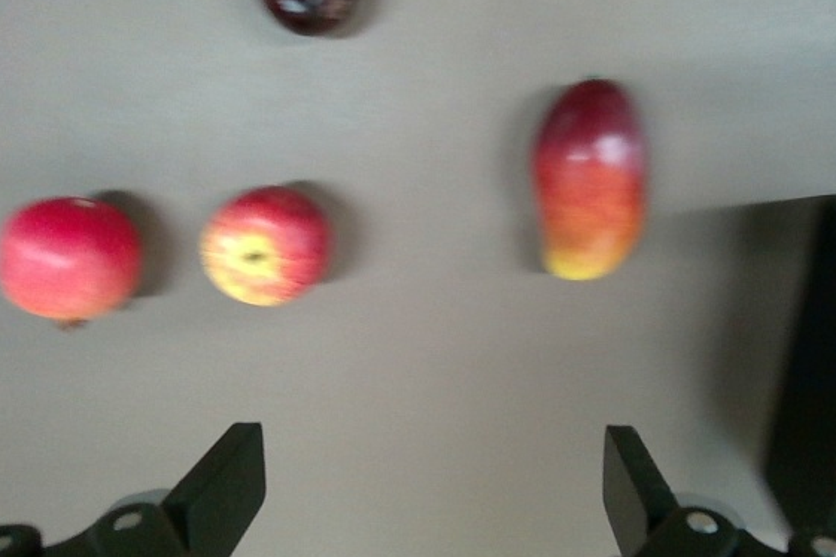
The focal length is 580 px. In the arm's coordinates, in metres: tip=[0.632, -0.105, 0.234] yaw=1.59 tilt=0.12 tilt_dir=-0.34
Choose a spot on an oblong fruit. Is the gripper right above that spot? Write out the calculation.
Oblong fruit: at (589, 163)
Spot straight below the gripper: (469, 256)
Error right in the picture ≈ 0.071 m
Error up in the picture ≈ 0.068 m
Picture right, in the arm's axes = (cos(yaw), sin(yaw)) = (cos(1.59), sin(1.59)) = (-0.019, 1.000)
Picture up, in the arm's axes = (-sin(yaw), cos(yaw)) = (-1.000, -0.019)
Move = error right × picture right + error up × picture up = 0.071 × (-0.019, 1.000) + 0.068 × (-1.000, -0.019) = (-0.069, 0.070) m
New position = tip + move = (0.632, -0.105) + (-0.069, 0.070) = (0.563, -0.035) m
Length of the move = √((-0.069)² + 0.070²) = 0.098 m
Lined up (within 0.02 m)? 0.098 ≥ 0.02, so no
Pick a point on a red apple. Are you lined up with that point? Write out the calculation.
Red apple: at (264, 244)
Spot straight below the gripper: (469, 256)
Error right in the picture ≈ -0.117 m
Error up in the picture ≈ 0.024 m
Picture right, in the arm's axes = (cos(yaw), sin(yaw)) = (cos(1.59), sin(1.59)) = (-0.019, 1.000)
Picture up, in the arm's axes = (-sin(yaw), cos(yaw)) = (-1.000, -0.019)
Move = error right × picture right + error up × picture up = -0.117 × (-0.019, 1.000) + 0.024 × (-1.000, -0.019) = (-0.022, -0.117) m
New position = tip + move = (0.632, -0.105) + (-0.022, -0.117) = (0.610, -0.222) m
Length of the move = √((-0.022)² + (-0.117)²) = 0.119 m
Lined up (within 0.02 m)? 0.119 ≥ 0.02, so no
